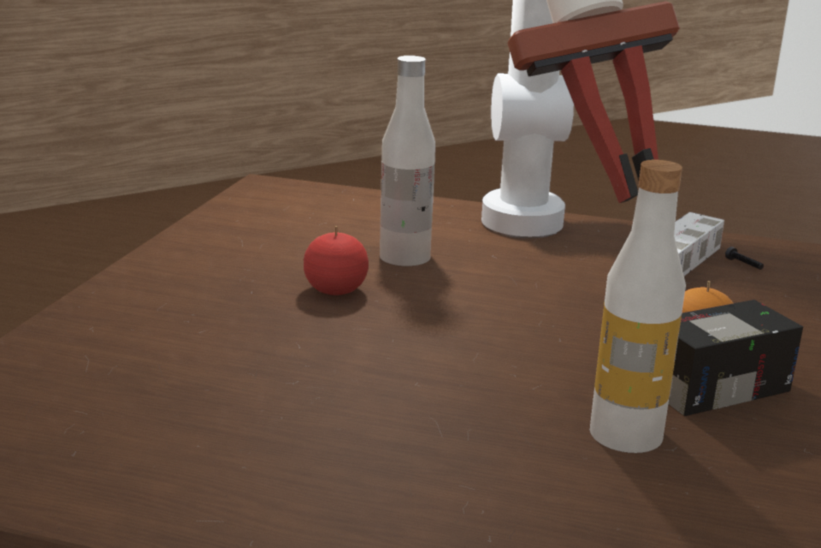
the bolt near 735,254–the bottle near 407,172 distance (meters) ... 0.41
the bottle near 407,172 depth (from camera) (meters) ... 1.13
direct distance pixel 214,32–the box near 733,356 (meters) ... 3.49
